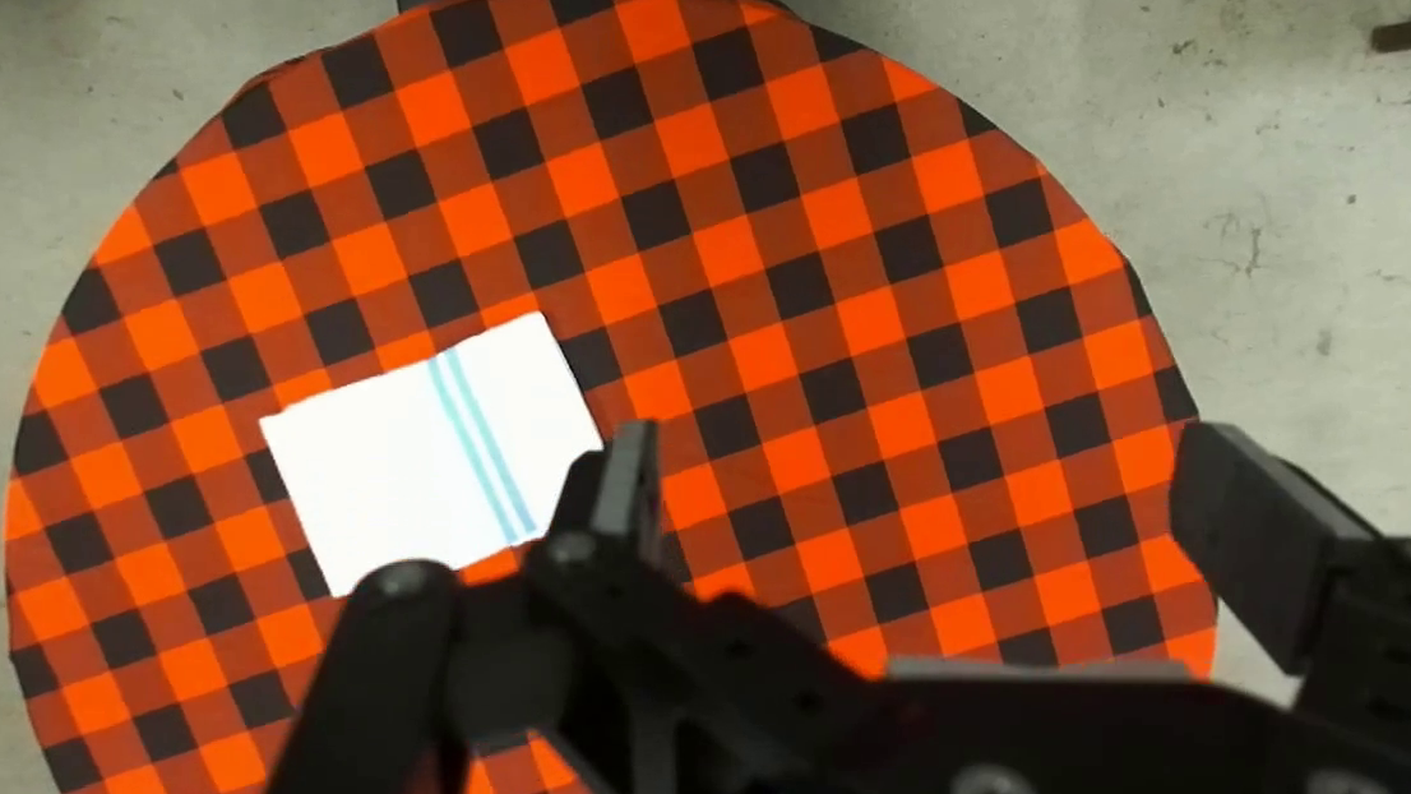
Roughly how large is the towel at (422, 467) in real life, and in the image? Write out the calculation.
Physical size ≈ 23.0 cm
Edge pixels: (299, 515), (585, 406)
Size in pixels = √((585 − 299)² + (515 − 406)²) = 306 px
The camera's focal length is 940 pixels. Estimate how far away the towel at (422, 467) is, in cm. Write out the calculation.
Depth = focal length × physical size / size in pixels = 940 × 23.0 / 306 = 70.7 cm
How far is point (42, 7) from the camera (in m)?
1.361
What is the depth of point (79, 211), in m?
1.409
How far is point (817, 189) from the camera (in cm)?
65.8
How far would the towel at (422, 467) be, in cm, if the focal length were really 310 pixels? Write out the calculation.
Depth = focal length × physical size / size in pixels = 310 × 23.0 / 306 = 23.3 cm
